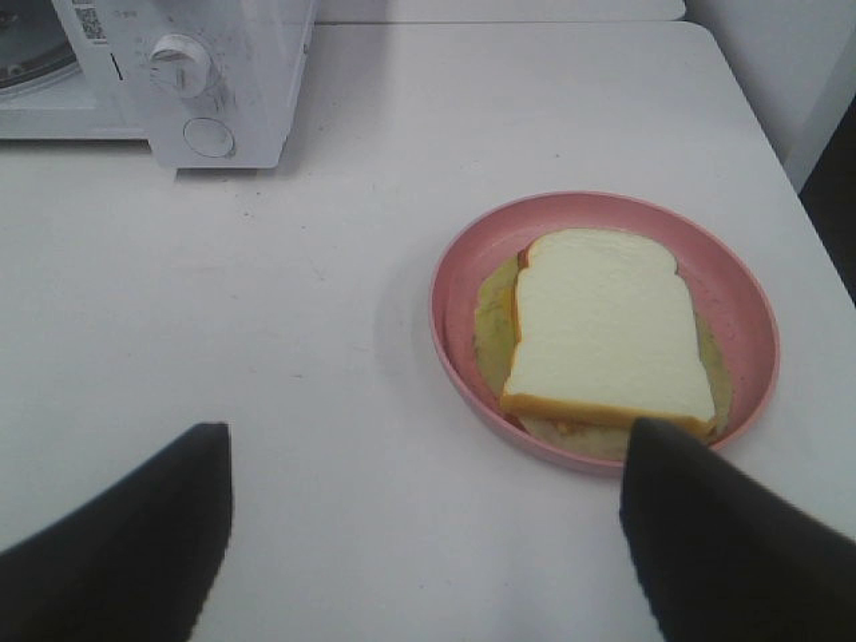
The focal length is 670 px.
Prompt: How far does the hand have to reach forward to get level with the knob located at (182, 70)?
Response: About 35.9 cm.

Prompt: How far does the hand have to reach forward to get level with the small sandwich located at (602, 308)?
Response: About 25.1 cm.

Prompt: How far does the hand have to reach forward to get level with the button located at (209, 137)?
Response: About 40.5 cm.

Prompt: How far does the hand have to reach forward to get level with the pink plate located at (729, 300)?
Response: About 29.8 cm.

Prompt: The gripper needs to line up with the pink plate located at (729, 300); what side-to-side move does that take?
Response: Right by 20.1 cm.

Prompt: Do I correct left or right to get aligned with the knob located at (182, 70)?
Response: Left.

